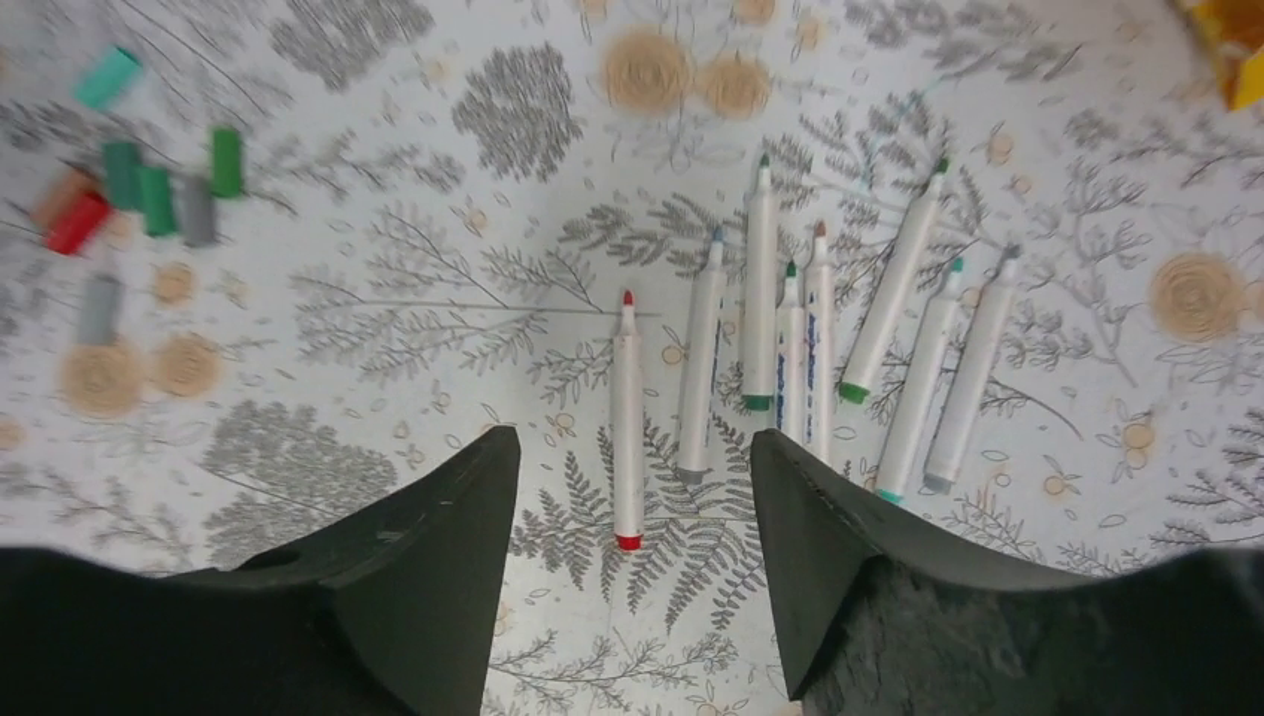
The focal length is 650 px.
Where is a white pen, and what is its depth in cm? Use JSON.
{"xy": [866, 358], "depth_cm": 27.6}
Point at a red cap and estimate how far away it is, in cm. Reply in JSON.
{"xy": [85, 215], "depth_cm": 29.3}
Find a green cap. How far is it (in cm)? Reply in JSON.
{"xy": [853, 394], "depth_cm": 27.9}
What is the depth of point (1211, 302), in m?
0.28
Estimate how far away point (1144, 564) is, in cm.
27.9
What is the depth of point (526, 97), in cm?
29.3
